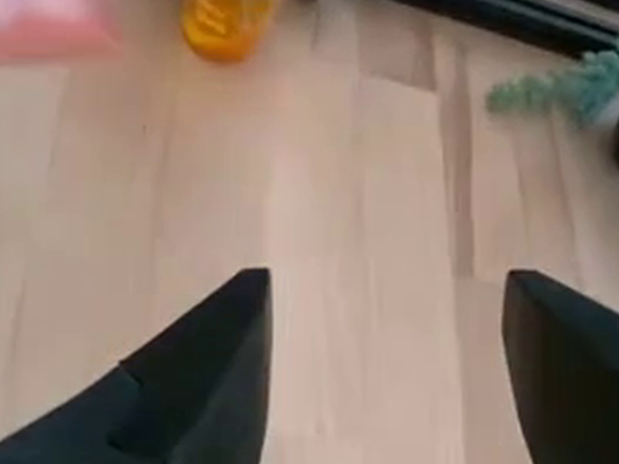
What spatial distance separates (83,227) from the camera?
0.305 m

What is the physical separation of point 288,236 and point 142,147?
75 millimetres

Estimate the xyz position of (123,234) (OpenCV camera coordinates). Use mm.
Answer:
(-76, 0, 310)

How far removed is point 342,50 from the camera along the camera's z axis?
399 mm

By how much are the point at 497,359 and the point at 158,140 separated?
18.4 cm

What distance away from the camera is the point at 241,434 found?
8.8 centimetres

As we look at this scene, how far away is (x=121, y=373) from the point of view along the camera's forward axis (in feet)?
0.251

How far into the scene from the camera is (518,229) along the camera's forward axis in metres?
0.394

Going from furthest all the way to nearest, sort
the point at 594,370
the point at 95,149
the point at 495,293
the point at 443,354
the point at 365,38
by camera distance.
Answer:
the point at 365,38, the point at 495,293, the point at 443,354, the point at 95,149, the point at 594,370

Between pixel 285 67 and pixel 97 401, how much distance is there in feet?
1.063

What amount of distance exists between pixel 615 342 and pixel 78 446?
56 millimetres

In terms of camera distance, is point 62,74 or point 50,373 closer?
point 50,373

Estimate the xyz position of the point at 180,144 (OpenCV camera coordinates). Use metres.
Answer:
(-0.058, -0.039, 0.337)

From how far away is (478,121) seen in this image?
0.416 metres

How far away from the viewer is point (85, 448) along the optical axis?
6.1 centimetres

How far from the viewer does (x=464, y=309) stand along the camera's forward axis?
36.0 cm

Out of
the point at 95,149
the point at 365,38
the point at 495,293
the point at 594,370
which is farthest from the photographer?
the point at 365,38

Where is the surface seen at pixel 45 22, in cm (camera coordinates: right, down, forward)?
(-3.7, -2.9, 10.4)

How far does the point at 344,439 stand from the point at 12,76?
20.4 cm

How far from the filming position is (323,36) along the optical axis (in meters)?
0.398

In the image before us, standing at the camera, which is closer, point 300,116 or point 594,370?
point 594,370

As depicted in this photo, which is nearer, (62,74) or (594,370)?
(594,370)

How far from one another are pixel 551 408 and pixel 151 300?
231 millimetres
